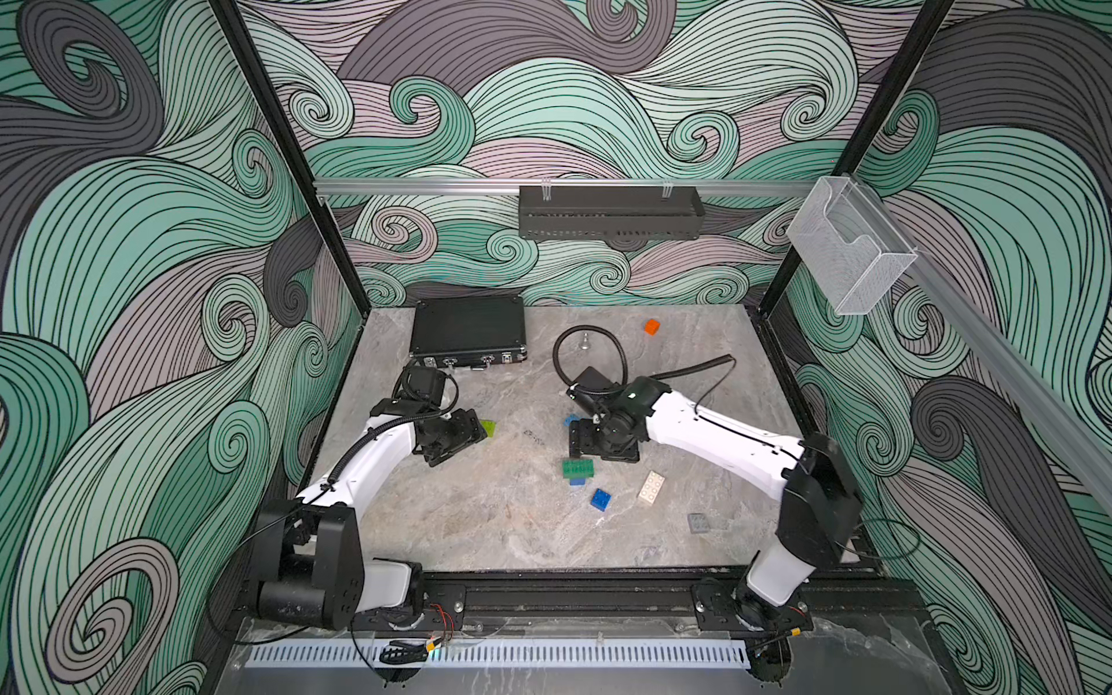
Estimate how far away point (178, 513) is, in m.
0.648
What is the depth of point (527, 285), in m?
1.209
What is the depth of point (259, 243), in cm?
83.0
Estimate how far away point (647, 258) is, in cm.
115.8
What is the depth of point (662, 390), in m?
0.592
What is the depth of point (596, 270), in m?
1.188
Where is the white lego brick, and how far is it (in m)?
(653, 483), 0.884 m
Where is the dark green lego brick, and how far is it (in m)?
(571, 469), 0.866 m
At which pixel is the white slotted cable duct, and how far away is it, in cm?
(266, 653), 70.9 cm
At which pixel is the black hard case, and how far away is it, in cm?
(497, 332), 110.5 cm
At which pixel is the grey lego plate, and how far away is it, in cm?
(698, 522), 83.1 cm
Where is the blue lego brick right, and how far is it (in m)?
(600, 499), 0.861 m
